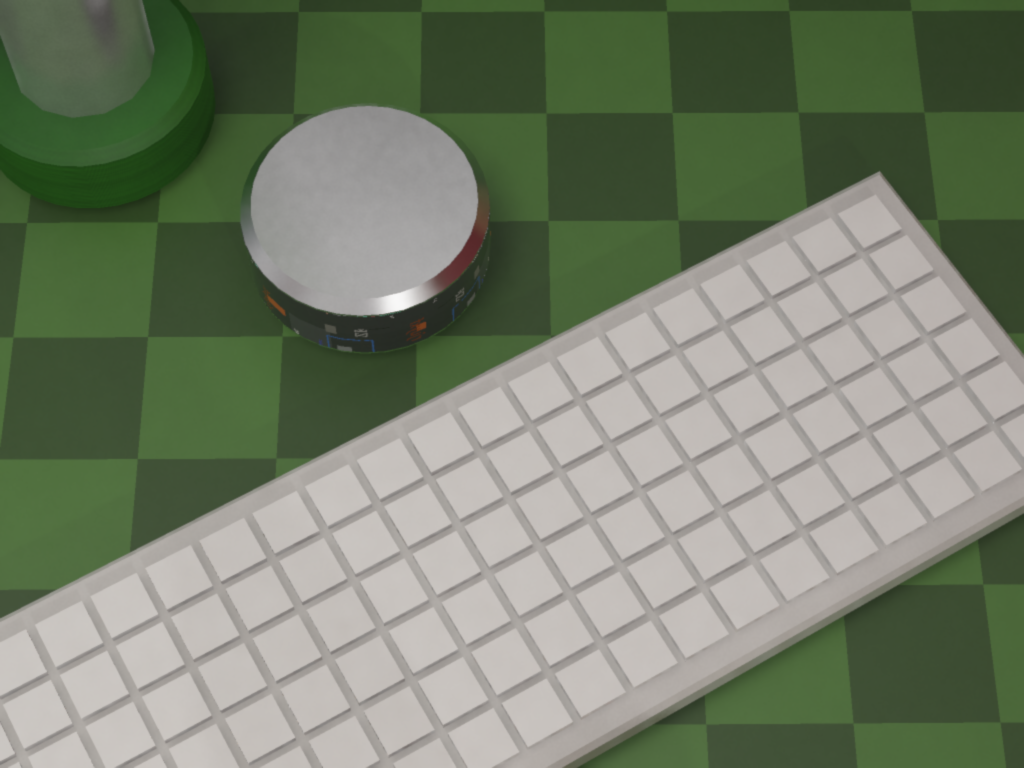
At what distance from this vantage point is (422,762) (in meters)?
0.600

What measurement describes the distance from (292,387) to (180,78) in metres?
0.117

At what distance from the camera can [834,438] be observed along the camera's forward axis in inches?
25.63

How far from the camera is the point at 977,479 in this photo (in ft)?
2.115

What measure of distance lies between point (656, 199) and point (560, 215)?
35 mm

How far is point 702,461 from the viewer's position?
65.0 cm

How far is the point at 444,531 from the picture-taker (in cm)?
63.8

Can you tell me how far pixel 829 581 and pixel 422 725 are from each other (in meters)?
0.138

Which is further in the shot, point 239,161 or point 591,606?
point 239,161

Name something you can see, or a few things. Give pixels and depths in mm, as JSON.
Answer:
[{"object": "can", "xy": [366, 227], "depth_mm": 665}]

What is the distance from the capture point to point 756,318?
67.1cm

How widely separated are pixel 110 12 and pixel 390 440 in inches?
6.59

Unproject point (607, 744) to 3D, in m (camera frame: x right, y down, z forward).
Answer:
(0.030, 0.111, 0.612)

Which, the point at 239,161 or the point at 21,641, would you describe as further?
the point at 239,161

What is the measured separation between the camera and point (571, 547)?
633 mm

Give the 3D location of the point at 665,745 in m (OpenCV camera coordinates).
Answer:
(0.048, 0.113, 0.621)

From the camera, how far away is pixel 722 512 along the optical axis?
642mm

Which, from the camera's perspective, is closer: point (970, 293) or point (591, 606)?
point (591, 606)
